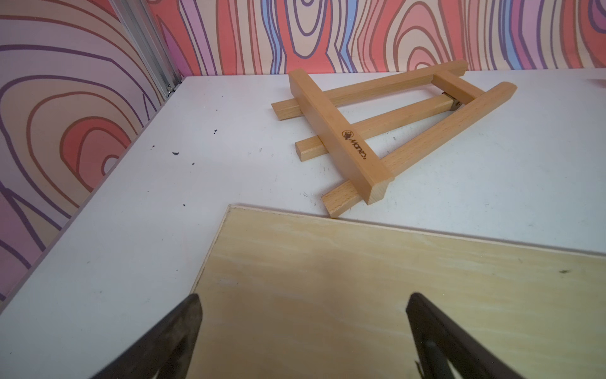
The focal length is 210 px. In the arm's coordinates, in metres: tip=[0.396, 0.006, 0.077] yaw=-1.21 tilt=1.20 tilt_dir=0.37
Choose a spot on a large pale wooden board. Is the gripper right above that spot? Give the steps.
Large pale wooden board: pixel (306, 285)
Spot straight below the gripper: (306, 332)
Offset right in the picture: about 0.000 m
Offset up in the picture: about 0.027 m
Picture right, in the arm's axes = (cos(yaw), sin(yaw)) = (cos(-1.21), sin(-1.21)) = (0.353, -0.936)
Picture up, in the arm's axes = (-sin(yaw), cos(yaw)) = (0.936, 0.353)
Move = offset right * picture right + offset up * picture up = 0.000 * (0.353, -0.936) + 0.027 * (0.936, 0.353) = (0.025, 0.010) m
Target = tip + move = (0.396, 0.006) + (0.025, 0.010) = (0.421, 0.016) m
Distance to move = sqrt(0.025^2 + 0.010^2) = 0.027 m
Lined up (within 0.02 m)? 0.027 >= 0.02, so no
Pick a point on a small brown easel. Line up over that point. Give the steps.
Small brown easel: pixel (339, 138)
Spot straight below the gripper: (306, 332)
Offset right in the picture: about 0.032 m
Offset up in the picture: about 0.131 m
Picture right, in the arm's axes = (cos(yaw), sin(yaw)) = (cos(-1.21), sin(-1.21)) = (0.353, -0.936)
Picture up, in the arm's axes = (-sin(yaw), cos(yaw)) = (0.936, 0.353)
Move = offset right * picture right + offset up * picture up = 0.032 * (0.353, -0.936) + 0.131 * (0.936, 0.353) = (0.134, 0.016) m
Target = tip + move = (0.396, 0.006) + (0.134, 0.016) = (0.530, 0.022) m
Distance to move = sqrt(0.134^2 + 0.016^2) = 0.135 m
Lined up already (within 0.02 m)? 0.135 >= 0.02, so no
